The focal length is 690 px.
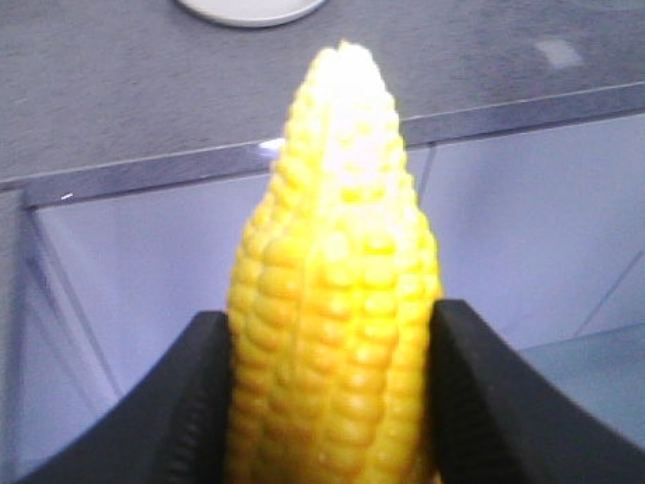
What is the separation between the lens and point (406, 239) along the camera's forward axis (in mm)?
111

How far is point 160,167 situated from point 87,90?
108mm

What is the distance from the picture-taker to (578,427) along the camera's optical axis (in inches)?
3.19

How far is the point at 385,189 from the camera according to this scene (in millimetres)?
111

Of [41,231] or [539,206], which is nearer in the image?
[41,231]

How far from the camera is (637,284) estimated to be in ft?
4.342

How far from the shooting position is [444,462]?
0.373 ft

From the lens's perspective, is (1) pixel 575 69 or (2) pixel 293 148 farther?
(1) pixel 575 69

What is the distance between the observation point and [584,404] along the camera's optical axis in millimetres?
1165

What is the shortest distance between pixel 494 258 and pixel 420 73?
419mm

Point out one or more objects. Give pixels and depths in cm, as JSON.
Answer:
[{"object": "corn cob", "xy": [336, 209], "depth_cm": 10.9}]

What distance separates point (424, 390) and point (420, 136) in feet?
1.986

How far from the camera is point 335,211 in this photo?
0.357ft

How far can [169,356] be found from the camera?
100 mm

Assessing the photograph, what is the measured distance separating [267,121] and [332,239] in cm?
58.6

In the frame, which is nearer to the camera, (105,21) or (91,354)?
(105,21)

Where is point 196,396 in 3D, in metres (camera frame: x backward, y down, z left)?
(-0.092, 0.020, 0.016)

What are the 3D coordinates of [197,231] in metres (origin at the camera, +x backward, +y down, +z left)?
(-0.759, -0.012, 0.136)
